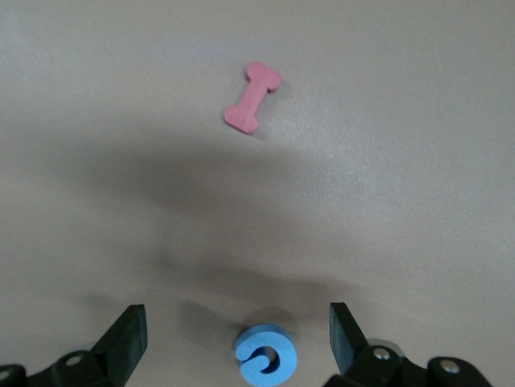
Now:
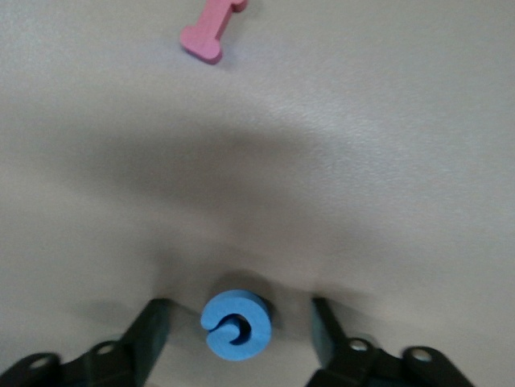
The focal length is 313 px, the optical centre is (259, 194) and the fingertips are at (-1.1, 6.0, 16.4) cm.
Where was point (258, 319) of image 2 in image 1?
[286, 350]
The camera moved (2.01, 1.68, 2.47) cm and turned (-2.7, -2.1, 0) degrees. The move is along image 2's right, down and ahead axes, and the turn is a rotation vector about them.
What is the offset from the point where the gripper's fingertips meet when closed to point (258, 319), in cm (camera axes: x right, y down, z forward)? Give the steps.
Match in image 1: (286, 350)
Lens distortion: small
Without the rotation = (286, 350) rotated by (2.7, 2.1, 0) degrees = (297, 333)
Disparity in x = 297 - 258 = 39 px
Pixels from centre = 297 - 259 = 38 px
Depth = (focal length · move right - pixels from centre · move ahead) / disparity = (313 · 2.01 - 38 · 2.47) / 39 = (629.13 - 93.86) / 39 = 535.27 / 39 = 13.7 cm
Right of the camera = (x - centre x) · depth / focal length = (258 - 259) · 13.7 / 313 = 0.0 cm
Down from the camera = (y - centre y) · depth / focal length = (319 - 194) · 13.7 / 313 = 5.5 cm
Offset = (right, down, depth) - fingertips = (0.0, 5.5, 13.7) - (-1.1, 6.0, 16.4) = (1.1, -0.5, -2.7) cm
Is that point where the fingertips would close? maybe
